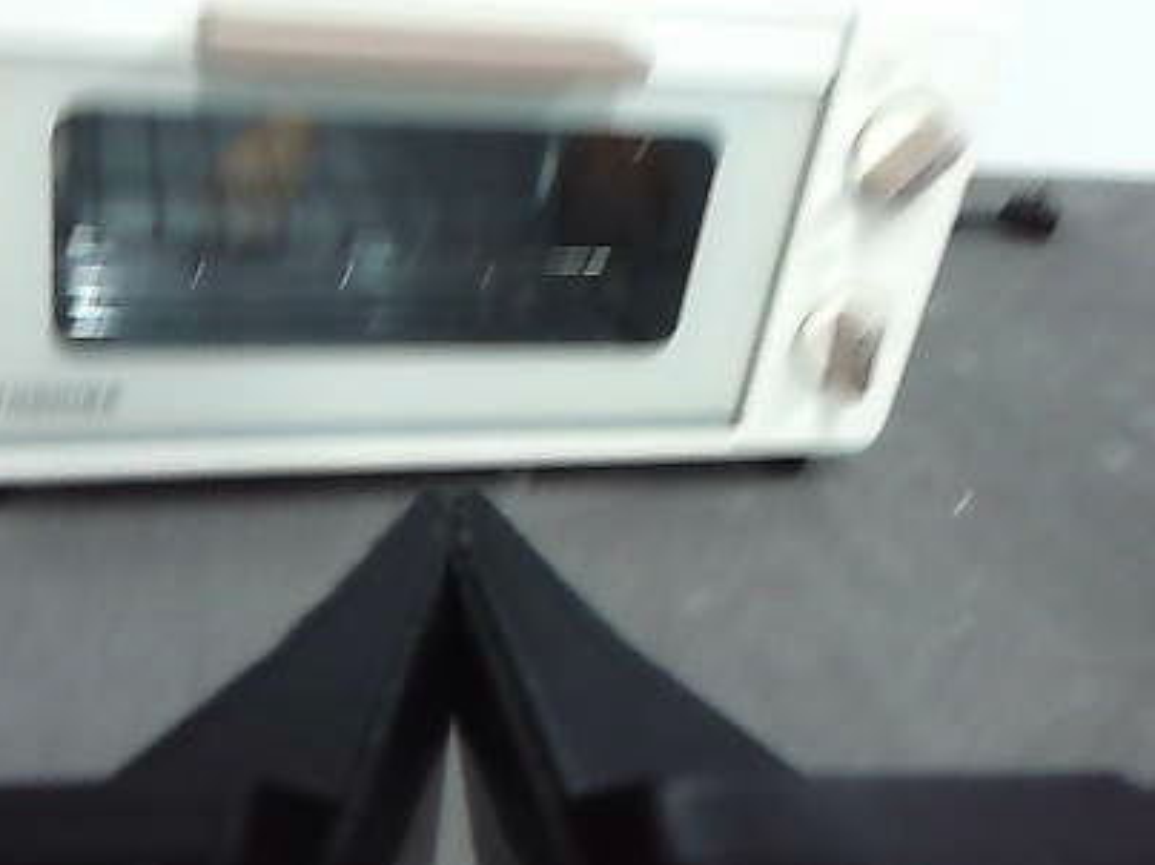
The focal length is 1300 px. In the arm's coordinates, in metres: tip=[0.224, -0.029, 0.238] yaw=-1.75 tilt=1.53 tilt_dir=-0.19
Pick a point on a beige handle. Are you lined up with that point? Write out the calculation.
Beige handle: pixel (245, 38)
Going straight down, the gripper lands: below the picture
Gap right in the picture ≈ -0.058 m
Gap up in the picture ≈ 0.270 m
Picture right, in the arm's axes = (cos(yaw), sin(yaw)) = (cos(-1.75), sin(-1.75)) = (-0.178, -0.984)
Picture up, in the arm's axes = (-sin(yaw), cos(yaw)) = (0.984, -0.178)
Move = gap right × picture right + gap up × picture up = -0.058 × (-0.178, -0.984) + 0.270 × (0.984, -0.178) = (0.276, 0.009) m
Target = tip + move = (0.224, -0.029) + (0.276, 0.009) = (0.500, -0.020) m
Length of the move = √(0.276² + 0.009²) = 0.276 m
Lined up (within 0.02 m)? 0.276 ≥ 0.02, so no
